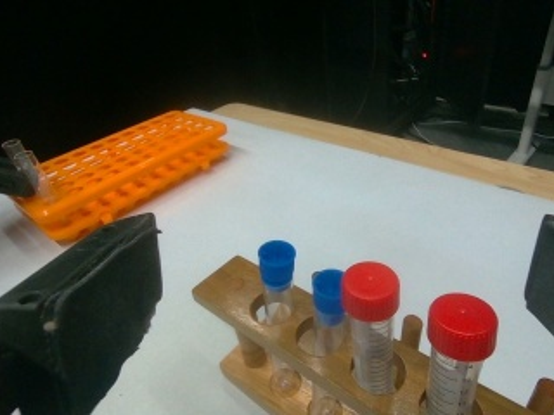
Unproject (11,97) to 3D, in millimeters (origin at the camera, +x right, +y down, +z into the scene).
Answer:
(-646, -269, 961)

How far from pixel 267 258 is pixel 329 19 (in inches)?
62.04

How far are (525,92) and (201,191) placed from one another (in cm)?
198.9

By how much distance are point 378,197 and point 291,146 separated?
17.7cm

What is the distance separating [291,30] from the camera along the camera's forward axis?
5.261ft

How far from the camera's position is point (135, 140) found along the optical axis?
0.495 metres

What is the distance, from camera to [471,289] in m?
0.281

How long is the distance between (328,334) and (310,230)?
215 millimetres

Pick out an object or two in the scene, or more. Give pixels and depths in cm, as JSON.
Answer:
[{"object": "wooden rack", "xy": [284, 346], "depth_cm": 16.8}]

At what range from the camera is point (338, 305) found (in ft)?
0.469

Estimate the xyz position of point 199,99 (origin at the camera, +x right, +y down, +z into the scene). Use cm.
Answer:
(-30.0, -42.7, 150.7)

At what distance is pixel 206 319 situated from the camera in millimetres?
298

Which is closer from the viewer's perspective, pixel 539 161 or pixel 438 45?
pixel 539 161

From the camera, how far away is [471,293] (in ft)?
0.915

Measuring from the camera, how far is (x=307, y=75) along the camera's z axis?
1.675m

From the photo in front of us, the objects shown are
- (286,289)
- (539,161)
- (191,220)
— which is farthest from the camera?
(539,161)

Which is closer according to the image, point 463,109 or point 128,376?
point 128,376

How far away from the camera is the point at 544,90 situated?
1383 millimetres
